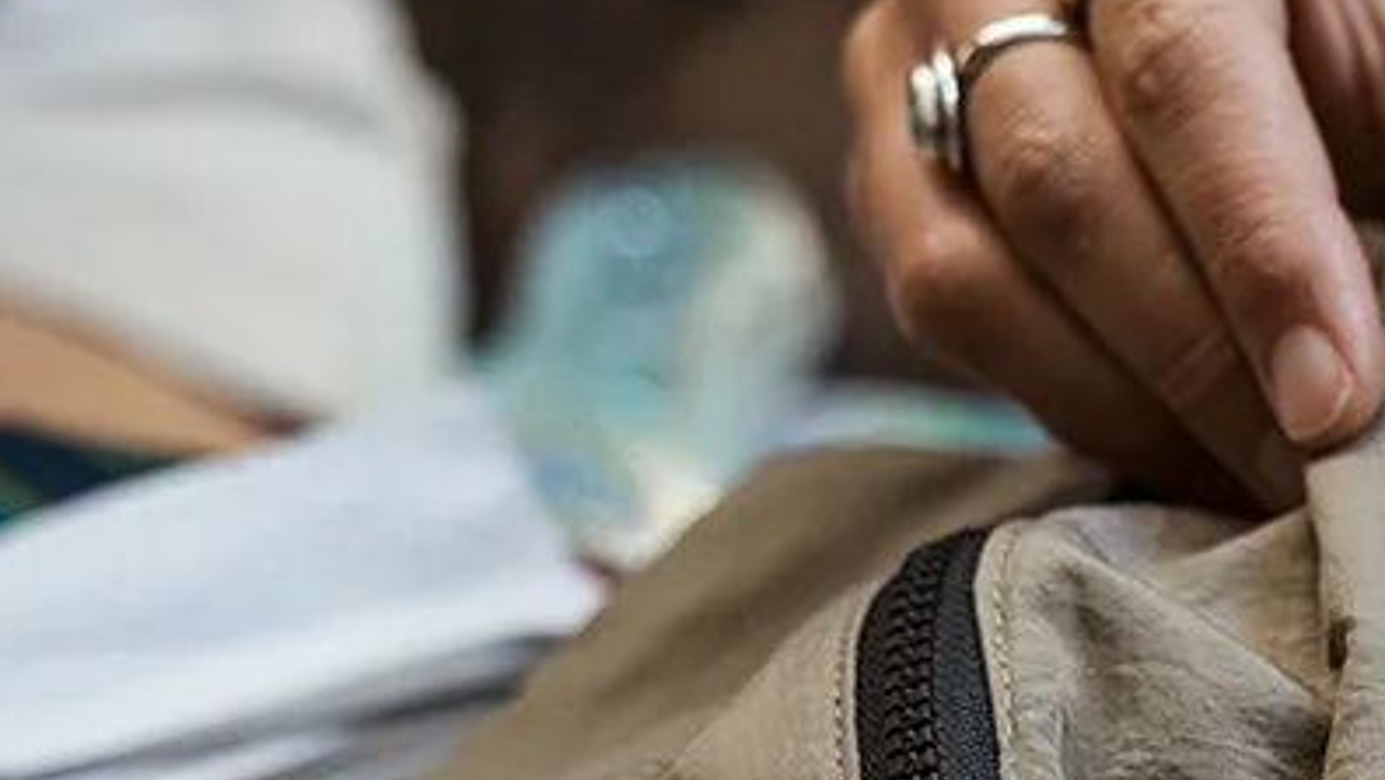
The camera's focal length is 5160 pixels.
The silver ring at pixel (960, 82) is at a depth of 0.574 m.
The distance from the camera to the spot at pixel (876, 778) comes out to 0.476 m.
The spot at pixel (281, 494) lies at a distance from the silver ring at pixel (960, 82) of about 0.130 m.
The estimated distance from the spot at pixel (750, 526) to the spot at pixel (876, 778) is 0.102 m.
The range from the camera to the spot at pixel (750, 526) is 0.572 m.
